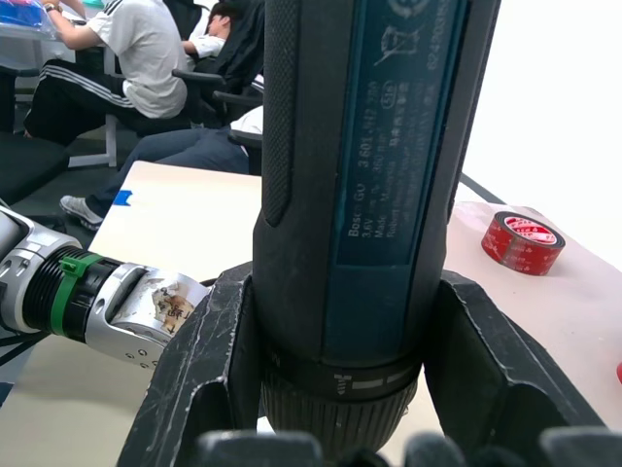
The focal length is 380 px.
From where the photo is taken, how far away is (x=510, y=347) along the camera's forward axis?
0.200ft

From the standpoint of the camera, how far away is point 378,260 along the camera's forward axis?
6.2cm

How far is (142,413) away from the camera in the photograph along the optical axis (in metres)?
0.05

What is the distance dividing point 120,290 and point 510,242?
505mm

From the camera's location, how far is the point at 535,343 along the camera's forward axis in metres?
0.06

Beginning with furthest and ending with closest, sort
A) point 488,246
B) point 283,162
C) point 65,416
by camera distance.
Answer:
1. point 488,246
2. point 65,416
3. point 283,162

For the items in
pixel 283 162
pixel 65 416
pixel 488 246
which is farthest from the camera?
pixel 488 246

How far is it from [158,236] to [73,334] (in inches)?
8.75

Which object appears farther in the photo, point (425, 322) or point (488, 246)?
point (488, 246)

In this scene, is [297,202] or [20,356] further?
[20,356]

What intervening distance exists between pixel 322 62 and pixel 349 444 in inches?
2.83

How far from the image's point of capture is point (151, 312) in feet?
0.73

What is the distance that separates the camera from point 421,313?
0.07 metres

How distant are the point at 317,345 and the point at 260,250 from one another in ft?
0.07

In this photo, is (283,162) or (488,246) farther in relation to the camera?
(488,246)

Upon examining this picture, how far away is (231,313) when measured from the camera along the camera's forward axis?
66 millimetres

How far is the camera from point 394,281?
6.4 cm

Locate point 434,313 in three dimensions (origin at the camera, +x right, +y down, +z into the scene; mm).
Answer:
(24, 17, 77)

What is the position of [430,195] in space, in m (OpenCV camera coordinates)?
(0.018, -0.006, 0.061)

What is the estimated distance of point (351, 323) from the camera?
0.07 m

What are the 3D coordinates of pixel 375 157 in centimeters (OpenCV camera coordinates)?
(0.9, -1.1, 5.7)
